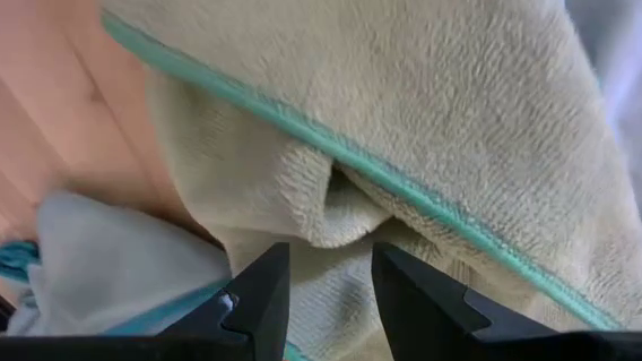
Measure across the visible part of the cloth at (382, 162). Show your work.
Actual size ≈ 13.3 cm
Edges: (191, 212), (602, 105)
Apparent size = sqrt((602 - 191)^2 + (212 - 105)^2) = 425 px
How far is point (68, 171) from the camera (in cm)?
21.0
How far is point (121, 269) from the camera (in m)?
0.204
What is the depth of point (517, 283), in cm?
11.5
